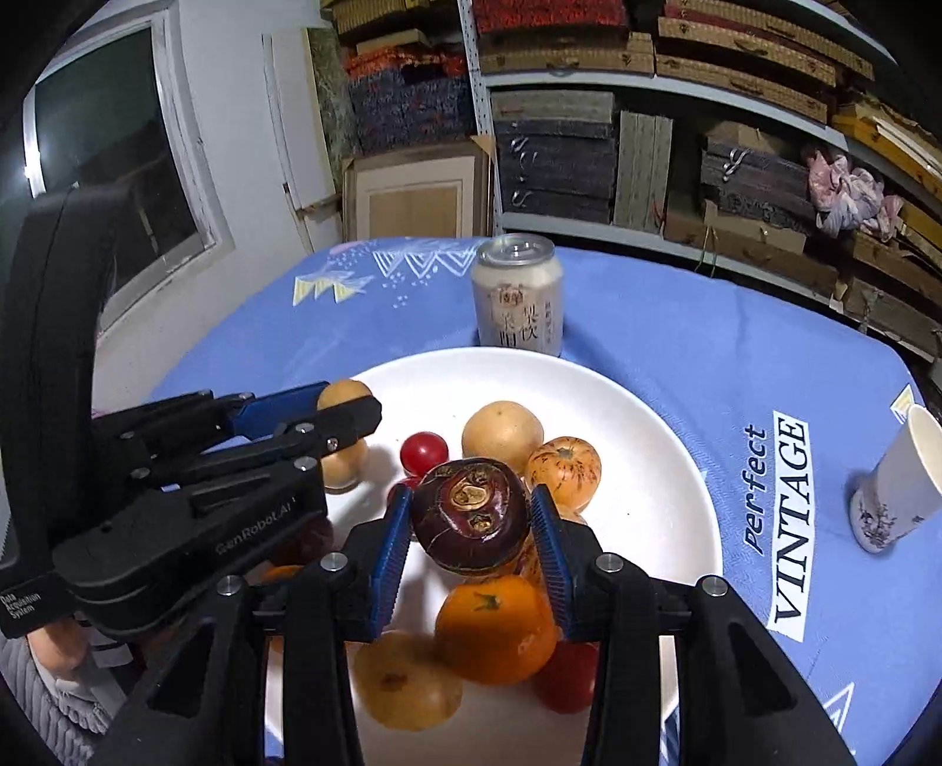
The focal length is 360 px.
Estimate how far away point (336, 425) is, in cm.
13.4
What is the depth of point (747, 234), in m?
0.752
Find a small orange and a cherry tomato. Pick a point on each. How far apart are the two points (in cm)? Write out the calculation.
Small orange: at (495, 631), depth ≈ 10.2 cm
Cherry tomato: at (423, 451), depth ≈ 19.4 cm
Gap in the image plane ≈ 6.0 cm
Depth gap = 19.4 - 10.2 = 9.2 cm
Distance = √(gap in the image plane² + depth gap²) = √(6.0² + 9.2²) = 11.0 cm
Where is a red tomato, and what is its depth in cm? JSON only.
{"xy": [564, 684], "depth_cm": 10.0}
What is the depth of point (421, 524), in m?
0.106
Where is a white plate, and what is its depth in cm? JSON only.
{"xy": [649, 511], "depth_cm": 16.5}
